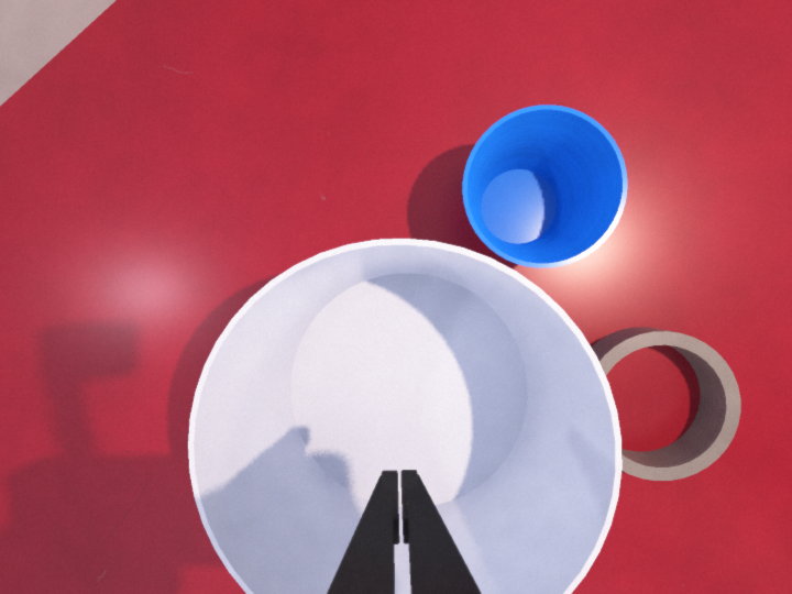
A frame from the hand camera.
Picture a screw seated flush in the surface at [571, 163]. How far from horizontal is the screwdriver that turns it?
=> 15°
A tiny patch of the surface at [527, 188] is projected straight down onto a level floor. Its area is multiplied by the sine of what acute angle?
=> 90°
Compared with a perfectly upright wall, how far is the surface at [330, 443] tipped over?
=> 90°
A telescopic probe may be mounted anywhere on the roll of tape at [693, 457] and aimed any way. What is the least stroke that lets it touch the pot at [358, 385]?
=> 0.9 in
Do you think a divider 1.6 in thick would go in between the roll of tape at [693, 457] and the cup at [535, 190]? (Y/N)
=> Y
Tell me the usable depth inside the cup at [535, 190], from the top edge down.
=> 2.3 in
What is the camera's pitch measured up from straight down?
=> 4°
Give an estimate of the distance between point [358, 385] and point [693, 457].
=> 8.4 in
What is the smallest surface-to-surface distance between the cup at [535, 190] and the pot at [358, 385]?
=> 0.4 in
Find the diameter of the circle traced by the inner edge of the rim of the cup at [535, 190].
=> 3.1 in
